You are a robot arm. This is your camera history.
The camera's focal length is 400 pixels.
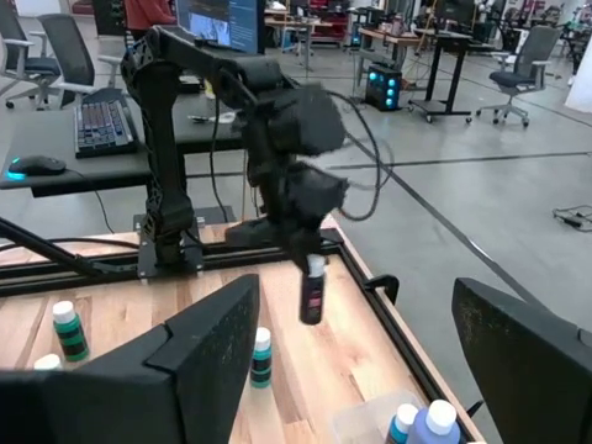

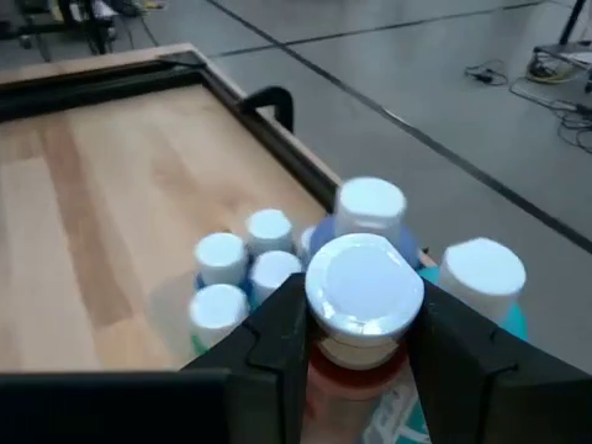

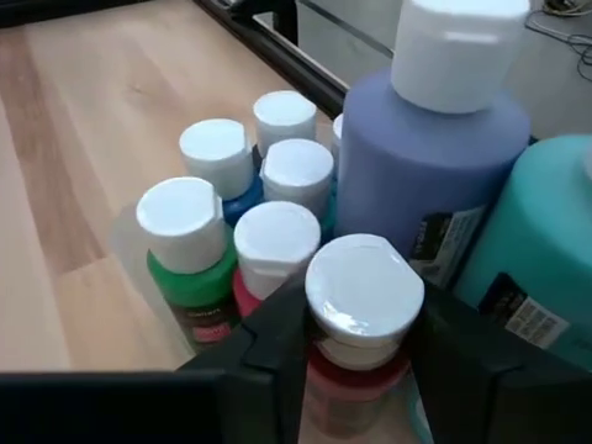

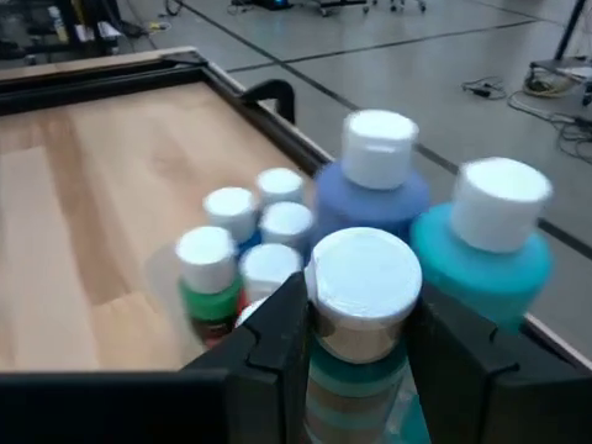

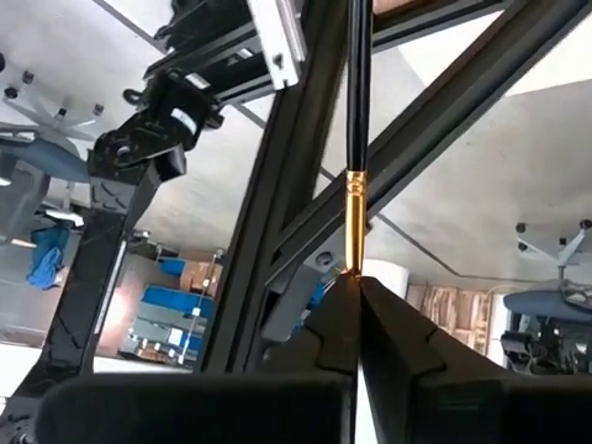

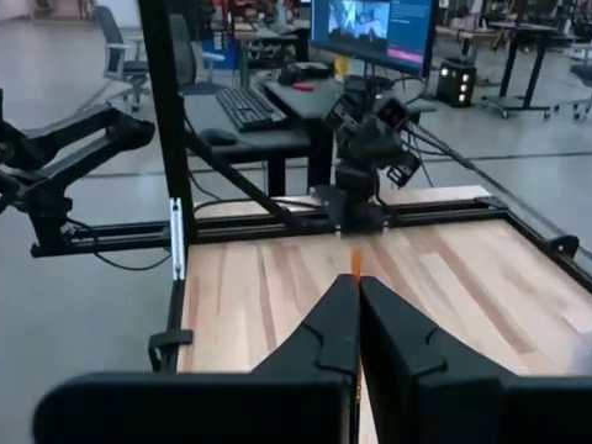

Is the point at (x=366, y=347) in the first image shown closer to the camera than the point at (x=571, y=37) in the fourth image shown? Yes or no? yes
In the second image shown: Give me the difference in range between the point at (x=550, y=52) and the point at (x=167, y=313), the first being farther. 2.7 m
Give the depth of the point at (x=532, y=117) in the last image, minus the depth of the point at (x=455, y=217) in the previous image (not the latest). 2.0 m
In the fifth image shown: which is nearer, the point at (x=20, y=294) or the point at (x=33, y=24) the point at (x=33, y=24)
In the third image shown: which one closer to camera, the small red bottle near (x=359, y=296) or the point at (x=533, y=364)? the point at (x=533, y=364)
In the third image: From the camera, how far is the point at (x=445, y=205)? 0.1 m
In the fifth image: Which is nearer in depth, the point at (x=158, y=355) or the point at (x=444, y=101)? the point at (x=444, y=101)
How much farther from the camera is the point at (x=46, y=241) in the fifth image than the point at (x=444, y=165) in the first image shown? 1.0 m
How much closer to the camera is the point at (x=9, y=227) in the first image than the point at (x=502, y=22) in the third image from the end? 3.9 m
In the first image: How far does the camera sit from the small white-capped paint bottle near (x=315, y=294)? 0.5 m
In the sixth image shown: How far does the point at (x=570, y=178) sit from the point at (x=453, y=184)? 1.1 m
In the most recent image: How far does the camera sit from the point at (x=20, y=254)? 2.3 m
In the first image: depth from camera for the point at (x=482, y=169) 3.7 m
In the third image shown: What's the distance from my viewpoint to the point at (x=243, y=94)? 0.4 m
